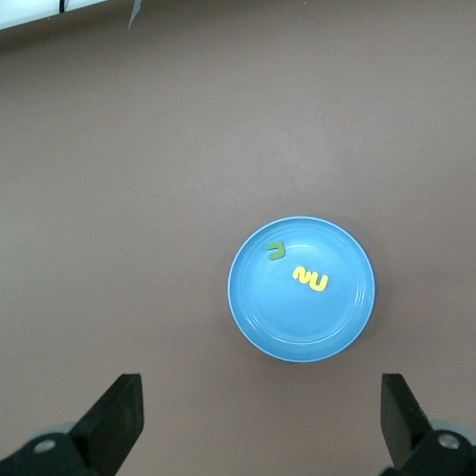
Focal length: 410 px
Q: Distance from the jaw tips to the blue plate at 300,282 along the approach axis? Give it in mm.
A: 392 mm or so.
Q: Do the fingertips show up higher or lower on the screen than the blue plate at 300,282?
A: In the photo, the fingertips appear lower than the blue plate at 300,282.
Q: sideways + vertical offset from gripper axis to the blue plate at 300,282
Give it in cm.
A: Move the gripper 2.6 cm to the right and 4.6 cm down.
